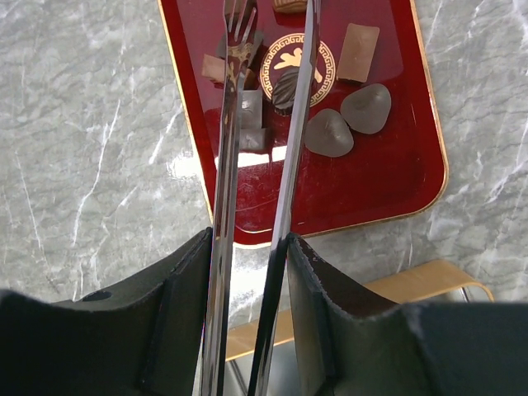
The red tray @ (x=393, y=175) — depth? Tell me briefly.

Roughly 9.2 inches from the viewpoint.

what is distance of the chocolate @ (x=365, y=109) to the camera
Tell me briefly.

Its depth is about 8.5 inches.

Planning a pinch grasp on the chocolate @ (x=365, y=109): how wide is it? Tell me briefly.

1.3 inches or so.

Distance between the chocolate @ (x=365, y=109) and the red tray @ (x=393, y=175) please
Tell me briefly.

Best guess: 2.1 inches.

